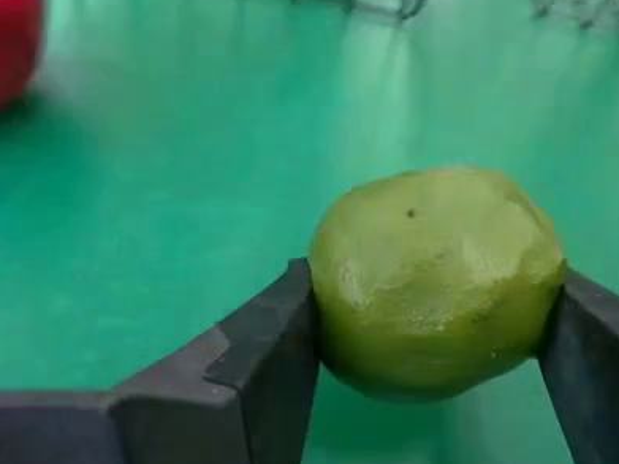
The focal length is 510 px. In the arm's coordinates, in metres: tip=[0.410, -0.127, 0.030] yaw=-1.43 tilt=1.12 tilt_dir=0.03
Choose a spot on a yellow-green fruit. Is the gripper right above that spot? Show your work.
Yellow-green fruit: at (437, 265)
Going straight down, the gripper lands at: (428, 282)
Offset right in the picture ≈ -0.007 m
Offset up in the picture ≈ -0.013 m (measured in the arm's xy plane; from this camera angle, the point appears above the landing spot)
Picture right, in the arm's axes = (cos(yaw), sin(yaw)) = (cos(-1.43), sin(-1.43)) = (0.140, -0.990)
Picture up, in the arm's axes = (-sin(yaw), cos(yaw)) = (0.990, 0.140)
Move = offset right * picture right + offset up * picture up = -0.007 * (0.140, -0.990) + (-0.013) * (0.990, 0.140) = (-0.014, 0.005) m
Target = tip + move = (0.410, -0.127) + (-0.014, 0.005) = (0.396, -0.122) m
Length of the move = sqrt((-0.014)^2 + 0.005^2) = 0.015 m
Lined up (within 0.02 m)? 0.015 < 0.02, so yes
